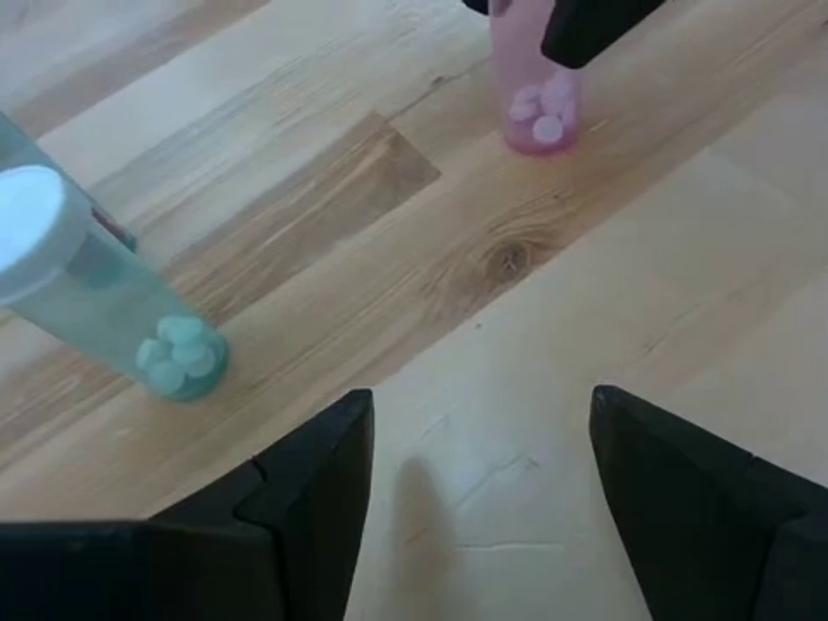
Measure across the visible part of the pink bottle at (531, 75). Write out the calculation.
True size ≈ 2.0 cm
Edges: (497, 79), (574, 72)
Size in pixels = √((574 - 497)² + (79 - 72)²) = 77 px
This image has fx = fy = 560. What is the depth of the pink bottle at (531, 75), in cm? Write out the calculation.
Distance = focal length × true size / size in pixels = 560 × 2.0 / 77 = 14.5 cm
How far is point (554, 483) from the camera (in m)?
0.12
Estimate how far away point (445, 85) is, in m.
0.18
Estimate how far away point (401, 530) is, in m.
0.12
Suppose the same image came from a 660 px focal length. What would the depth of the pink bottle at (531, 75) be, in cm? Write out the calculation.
Distance = focal length × true size / size in pixels = 660 × 2.0 / 77 = 17.1 cm
